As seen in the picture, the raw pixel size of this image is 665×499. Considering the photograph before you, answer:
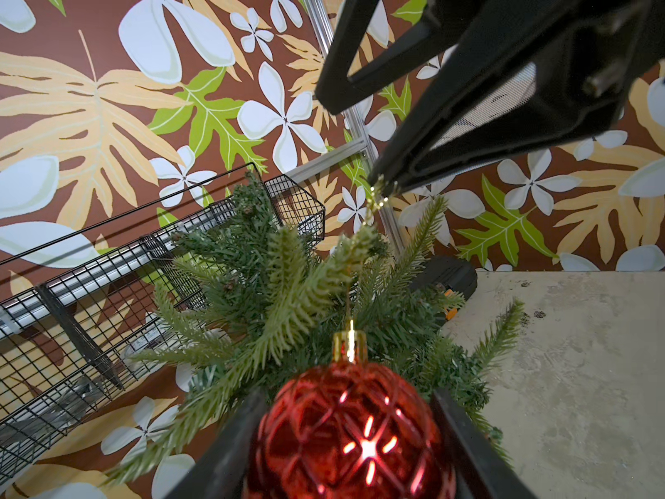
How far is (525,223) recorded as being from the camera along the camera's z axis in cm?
63.0

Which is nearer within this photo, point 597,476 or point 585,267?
point 597,476

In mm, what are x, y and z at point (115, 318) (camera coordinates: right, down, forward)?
(-314, 94, 428)

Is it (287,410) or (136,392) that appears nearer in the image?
(287,410)

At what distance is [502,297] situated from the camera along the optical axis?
1.885 feet

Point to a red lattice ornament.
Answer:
[350,432]

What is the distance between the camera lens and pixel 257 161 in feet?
1.937

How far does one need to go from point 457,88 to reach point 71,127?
52.4 cm

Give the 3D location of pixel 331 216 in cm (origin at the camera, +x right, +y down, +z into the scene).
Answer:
(-0.1, -8.1, 72.6)

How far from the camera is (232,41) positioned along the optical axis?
22.22 inches

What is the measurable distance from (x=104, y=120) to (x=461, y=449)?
1.825 feet

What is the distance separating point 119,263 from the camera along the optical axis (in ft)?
1.335

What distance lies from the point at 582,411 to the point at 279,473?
0.460 m

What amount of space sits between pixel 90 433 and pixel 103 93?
0.450 metres

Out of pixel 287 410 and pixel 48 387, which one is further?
pixel 48 387

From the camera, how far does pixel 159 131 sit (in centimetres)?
47.3

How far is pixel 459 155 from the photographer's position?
0.093m

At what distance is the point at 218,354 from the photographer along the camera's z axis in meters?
0.197
